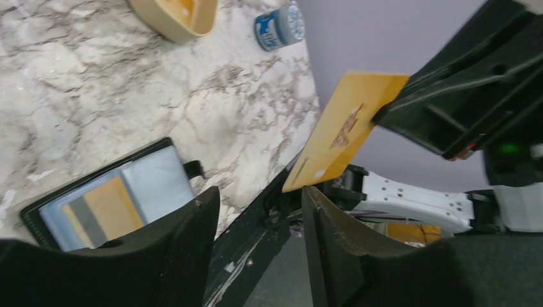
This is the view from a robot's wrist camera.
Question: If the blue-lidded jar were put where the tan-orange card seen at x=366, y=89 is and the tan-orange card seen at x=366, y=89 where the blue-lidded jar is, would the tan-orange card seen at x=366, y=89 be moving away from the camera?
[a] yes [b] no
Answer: a

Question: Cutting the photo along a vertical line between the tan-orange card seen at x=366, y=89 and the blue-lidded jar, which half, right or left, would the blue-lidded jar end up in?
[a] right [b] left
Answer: b

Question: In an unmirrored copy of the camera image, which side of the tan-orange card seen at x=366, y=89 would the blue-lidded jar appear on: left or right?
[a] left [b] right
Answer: a

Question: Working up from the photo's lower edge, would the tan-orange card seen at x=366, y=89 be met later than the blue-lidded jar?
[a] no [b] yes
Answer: a

